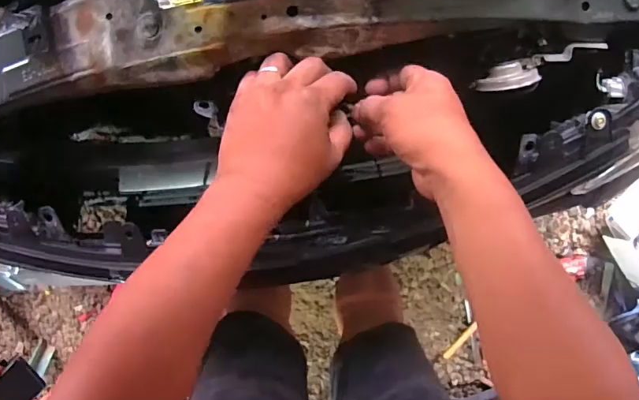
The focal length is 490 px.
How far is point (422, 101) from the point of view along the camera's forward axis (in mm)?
374

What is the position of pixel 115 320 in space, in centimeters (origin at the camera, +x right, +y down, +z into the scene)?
(-14.1, 8.0, 30.4)

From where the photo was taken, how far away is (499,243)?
337 mm

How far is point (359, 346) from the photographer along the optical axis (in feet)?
2.380

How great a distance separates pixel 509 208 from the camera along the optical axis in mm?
337

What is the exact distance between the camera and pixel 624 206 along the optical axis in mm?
1249

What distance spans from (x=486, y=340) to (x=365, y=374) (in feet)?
1.242

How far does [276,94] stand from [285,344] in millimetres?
441

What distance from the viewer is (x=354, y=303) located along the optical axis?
0.906m

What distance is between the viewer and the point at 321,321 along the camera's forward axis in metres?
1.380

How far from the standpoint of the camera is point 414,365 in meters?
0.684

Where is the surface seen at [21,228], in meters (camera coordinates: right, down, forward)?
(-0.307, 0.026, 0.428)

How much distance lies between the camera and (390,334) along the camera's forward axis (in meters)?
0.729

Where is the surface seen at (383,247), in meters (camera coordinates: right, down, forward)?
(0.062, 0.046, 0.468)

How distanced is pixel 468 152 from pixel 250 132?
170 millimetres
